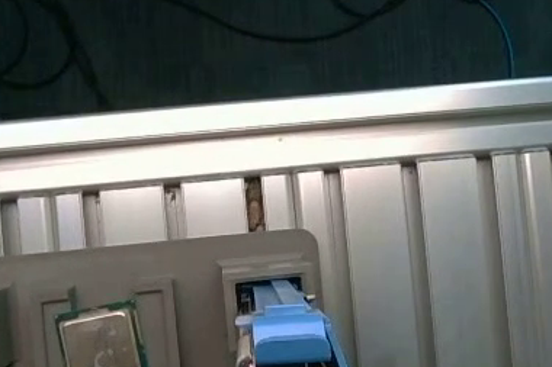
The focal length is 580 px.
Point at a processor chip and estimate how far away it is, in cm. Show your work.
Position in the image: (102, 344)
Edges: (64, 355), (141, 340)
Apparent size = sqrt((141 - 64)^2 + (355 - 340)^2) = 78 px
True size: about 3.5 cm
Depth = focal length * true size / apparent size = 580 * 3.5 / 78 = 26.0 cm
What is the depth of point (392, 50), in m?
1.188
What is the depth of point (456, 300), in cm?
29.6
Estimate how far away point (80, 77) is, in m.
1.120
